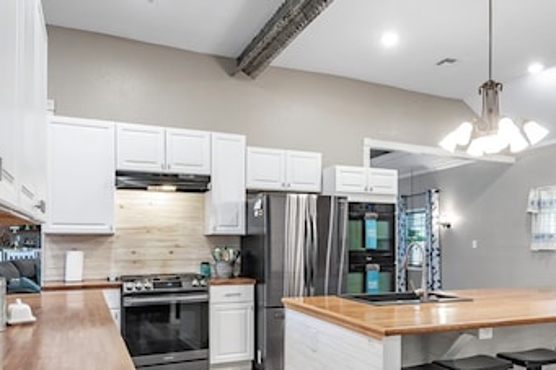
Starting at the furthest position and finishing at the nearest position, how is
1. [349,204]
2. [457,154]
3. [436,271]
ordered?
[436,271] > [457,154] > [349,204]

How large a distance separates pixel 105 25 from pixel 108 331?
342 centimetres

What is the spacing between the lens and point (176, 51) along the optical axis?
201 inches

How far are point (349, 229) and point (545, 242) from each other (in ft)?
10.1

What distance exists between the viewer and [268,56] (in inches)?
187

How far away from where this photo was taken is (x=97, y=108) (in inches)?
186

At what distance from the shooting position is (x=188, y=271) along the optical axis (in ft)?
16.1

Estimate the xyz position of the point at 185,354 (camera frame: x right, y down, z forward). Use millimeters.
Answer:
(-830, 1532, 4177)

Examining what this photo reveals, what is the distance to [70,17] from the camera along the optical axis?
14.7 feet

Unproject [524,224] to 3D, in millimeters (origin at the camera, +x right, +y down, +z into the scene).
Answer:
(3510, 568, 6580)

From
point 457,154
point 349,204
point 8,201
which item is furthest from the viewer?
point 457,154

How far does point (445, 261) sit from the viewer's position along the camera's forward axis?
26.5 feet

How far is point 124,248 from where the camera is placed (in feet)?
15.5

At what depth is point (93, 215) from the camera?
4.34 metres

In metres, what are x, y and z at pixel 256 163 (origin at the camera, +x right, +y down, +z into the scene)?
(-0.20, -0.19, 4.94)

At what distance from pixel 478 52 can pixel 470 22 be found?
30.1 inches

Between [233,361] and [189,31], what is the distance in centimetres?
312

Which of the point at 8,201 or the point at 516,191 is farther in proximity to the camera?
the point at 516,191

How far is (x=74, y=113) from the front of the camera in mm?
4628

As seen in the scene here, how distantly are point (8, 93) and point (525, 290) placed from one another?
364 cm

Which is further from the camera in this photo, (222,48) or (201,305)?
(222,48)

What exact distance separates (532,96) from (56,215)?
5.44 metres

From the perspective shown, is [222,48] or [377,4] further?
[222,48]
